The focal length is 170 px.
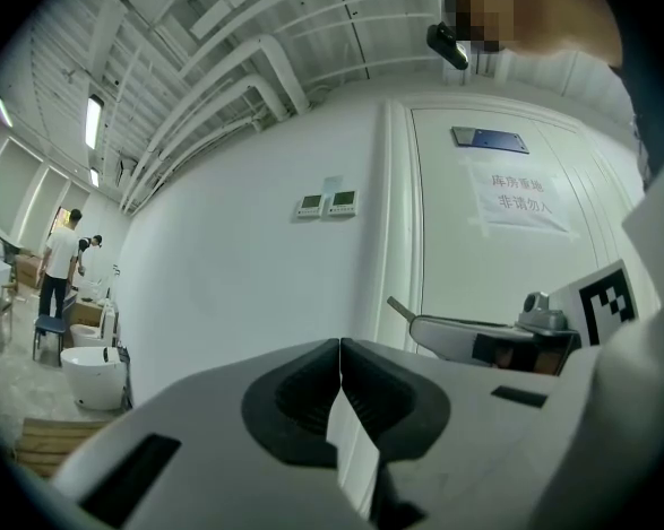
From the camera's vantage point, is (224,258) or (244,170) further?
(244,170)

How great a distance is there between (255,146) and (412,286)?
45.50 inches

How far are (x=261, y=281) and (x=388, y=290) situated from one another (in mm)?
378

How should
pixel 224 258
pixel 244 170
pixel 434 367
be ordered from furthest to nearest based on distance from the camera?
pixel 244 170 > pixel 224 258 > pixel 434 367

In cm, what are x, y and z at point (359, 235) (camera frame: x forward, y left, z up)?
(44.3, -7.2, 7.8)

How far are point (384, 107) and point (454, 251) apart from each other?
0.730m

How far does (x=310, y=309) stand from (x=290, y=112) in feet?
3.897

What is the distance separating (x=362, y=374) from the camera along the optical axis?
0.264 feet

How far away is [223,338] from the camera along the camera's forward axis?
20.06 inches

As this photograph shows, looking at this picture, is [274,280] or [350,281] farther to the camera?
[274,280]

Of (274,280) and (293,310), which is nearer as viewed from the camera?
(293,310)

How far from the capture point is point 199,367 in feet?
1.685

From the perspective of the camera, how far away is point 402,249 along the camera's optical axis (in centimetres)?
37.6

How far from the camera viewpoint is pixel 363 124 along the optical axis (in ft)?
1.921

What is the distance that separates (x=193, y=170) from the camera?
129.7 cm

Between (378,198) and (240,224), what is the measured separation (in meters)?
0.553

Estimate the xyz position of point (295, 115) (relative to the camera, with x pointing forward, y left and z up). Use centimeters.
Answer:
(84.2, 23.3, 93.3)

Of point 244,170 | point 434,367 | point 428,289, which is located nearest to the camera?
point 434,367

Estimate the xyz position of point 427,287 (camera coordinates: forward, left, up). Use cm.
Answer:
(34.9, -21.1, -5.2)

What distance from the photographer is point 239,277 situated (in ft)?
1.844

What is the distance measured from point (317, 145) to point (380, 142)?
0.927 ft

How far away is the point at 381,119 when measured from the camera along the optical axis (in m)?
0.559

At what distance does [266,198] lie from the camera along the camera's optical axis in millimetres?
642
